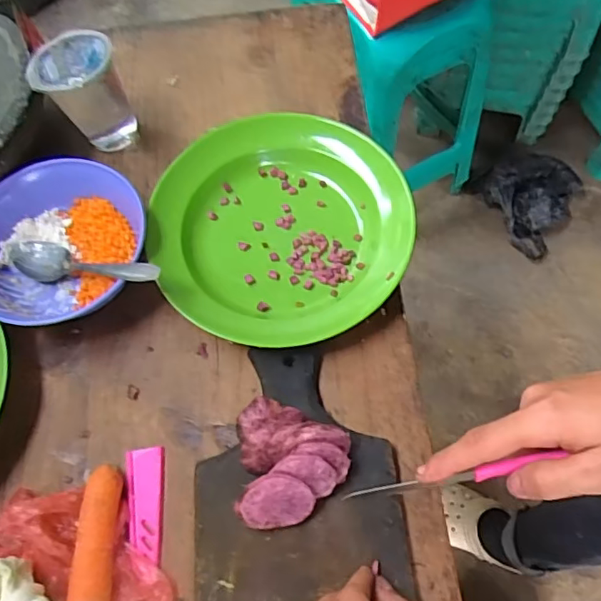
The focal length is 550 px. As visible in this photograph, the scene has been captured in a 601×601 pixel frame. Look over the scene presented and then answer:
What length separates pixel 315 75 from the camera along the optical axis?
0.579 metres

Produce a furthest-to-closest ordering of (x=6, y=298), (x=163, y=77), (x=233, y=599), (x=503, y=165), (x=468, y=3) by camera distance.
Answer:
(x=503, y=165)
(x=468, y=3)
(x=163, y=77)
(x=6, y=298)
(x=233, y=599)

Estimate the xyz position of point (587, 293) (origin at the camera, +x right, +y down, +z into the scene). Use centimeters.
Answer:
(72.8, -1.9, 140.4)

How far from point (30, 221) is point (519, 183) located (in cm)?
130.8

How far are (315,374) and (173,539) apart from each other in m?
0.153

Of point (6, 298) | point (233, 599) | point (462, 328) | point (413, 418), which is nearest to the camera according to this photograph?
point (233, 599)

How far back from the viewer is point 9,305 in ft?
1.502

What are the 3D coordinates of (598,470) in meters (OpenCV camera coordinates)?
(0.160, 0.091, 0.296)

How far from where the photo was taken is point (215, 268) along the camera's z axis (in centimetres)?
46.5

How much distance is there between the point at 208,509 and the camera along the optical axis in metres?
0.382

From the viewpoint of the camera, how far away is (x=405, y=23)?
1.033 meters

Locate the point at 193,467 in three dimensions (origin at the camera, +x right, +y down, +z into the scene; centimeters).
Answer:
(-7.9, 12.3, 40.6)

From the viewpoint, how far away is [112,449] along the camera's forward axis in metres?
0.417

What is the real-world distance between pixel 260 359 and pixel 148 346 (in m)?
0.097

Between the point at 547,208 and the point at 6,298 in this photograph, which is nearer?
the point at 6,298

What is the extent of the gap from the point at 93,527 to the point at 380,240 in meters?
0.300

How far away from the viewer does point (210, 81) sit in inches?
23.09

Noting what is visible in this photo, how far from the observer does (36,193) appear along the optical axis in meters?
0.492

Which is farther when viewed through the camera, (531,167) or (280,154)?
(531,167)

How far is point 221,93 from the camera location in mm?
575

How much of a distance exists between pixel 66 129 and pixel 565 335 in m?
1.224

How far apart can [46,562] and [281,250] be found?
29.0cm

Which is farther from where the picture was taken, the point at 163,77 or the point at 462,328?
the point at 462,328
